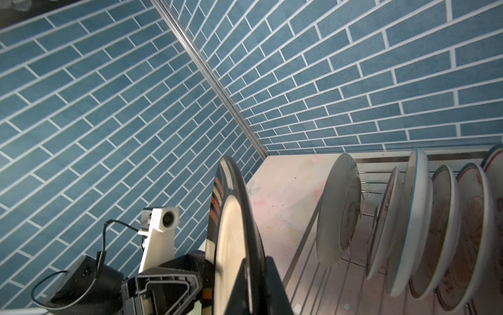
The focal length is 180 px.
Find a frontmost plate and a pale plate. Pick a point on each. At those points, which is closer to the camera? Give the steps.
Frontmost plate: pixel (339, 209), depth ≈ 28.2 cm
Pale plate: pixel (444, 225), depth ≈ 19.9 cm
Depths: 19.9 < 28.2
Answer: pale plate
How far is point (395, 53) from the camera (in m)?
0.385
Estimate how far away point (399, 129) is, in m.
0.487
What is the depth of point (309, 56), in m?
0.498
